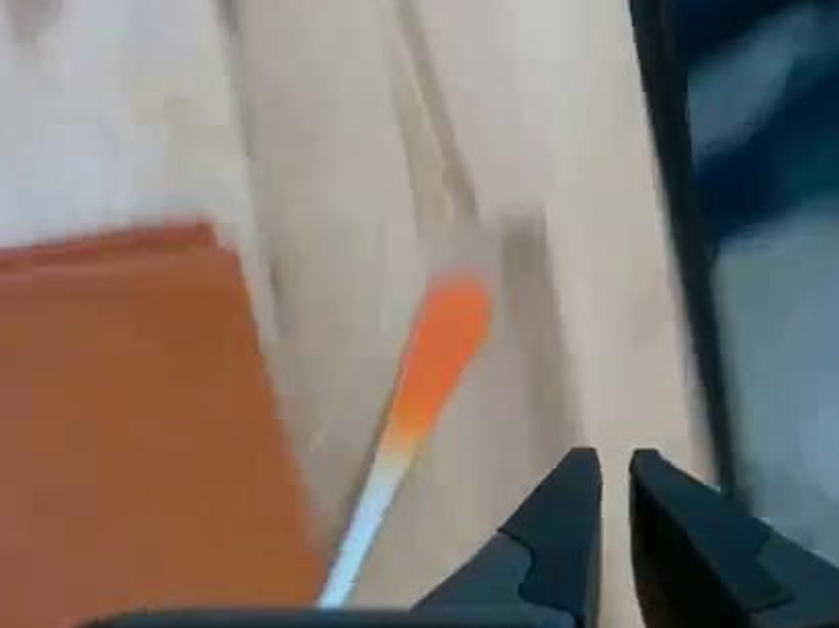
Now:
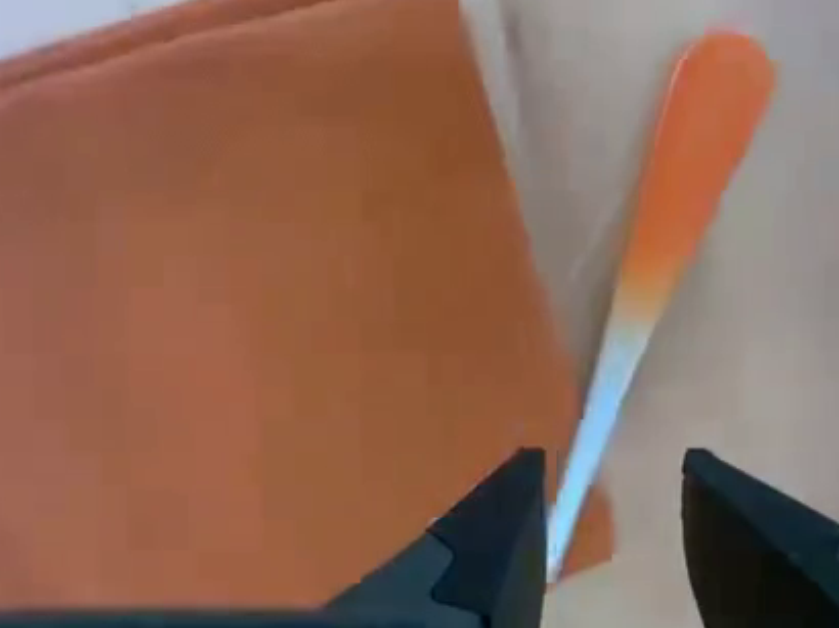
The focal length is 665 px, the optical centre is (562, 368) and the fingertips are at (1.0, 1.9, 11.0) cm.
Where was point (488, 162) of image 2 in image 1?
[253, 371]
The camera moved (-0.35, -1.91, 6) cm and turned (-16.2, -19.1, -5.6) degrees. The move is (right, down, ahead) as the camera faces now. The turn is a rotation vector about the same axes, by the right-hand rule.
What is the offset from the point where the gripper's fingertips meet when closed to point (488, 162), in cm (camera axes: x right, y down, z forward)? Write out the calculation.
Same point in image 1: (253, 371)
Lens distortion: small, but the point shifts too little to triangulate reliably
Estimated depth ≈ 12.5 cm
Right of the camera = (x − centre x) × depth ÷ focal length = (488 − 562) × 12.5 ÷ 665 = -1.4 cm
Down from the camera = (y − centre y) × depth ÷ focal length = (162 − 368) × 12.5 ÷ 665 = -3.9 cm
From the fingertips = (right, down, depth) − fingertips = (-1.4, -3.9, 12.5) − (1.0, 1.9, 11.0) = (-2.4, -5.8, 1.5) cm
Would closing now pinch that exact spot? no
